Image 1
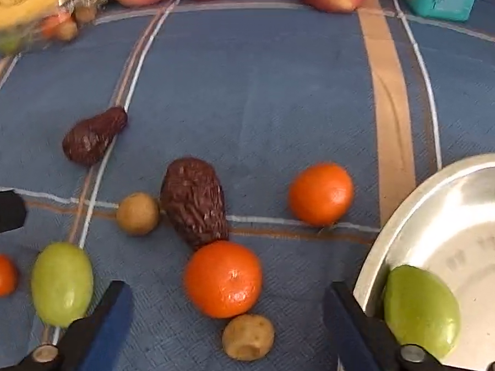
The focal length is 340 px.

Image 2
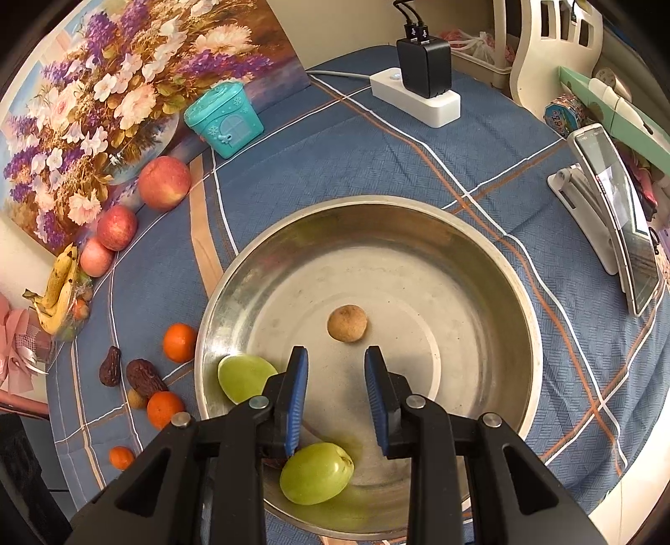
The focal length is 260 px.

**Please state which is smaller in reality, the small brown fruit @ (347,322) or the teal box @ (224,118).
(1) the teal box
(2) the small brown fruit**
2

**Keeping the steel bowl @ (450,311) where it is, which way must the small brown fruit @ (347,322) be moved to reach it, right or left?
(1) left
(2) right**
2

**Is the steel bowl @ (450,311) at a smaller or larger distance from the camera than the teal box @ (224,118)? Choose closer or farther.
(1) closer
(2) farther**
1

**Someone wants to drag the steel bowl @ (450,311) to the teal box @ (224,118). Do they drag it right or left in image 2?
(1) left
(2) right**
1

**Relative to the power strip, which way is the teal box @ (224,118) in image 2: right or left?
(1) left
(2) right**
1

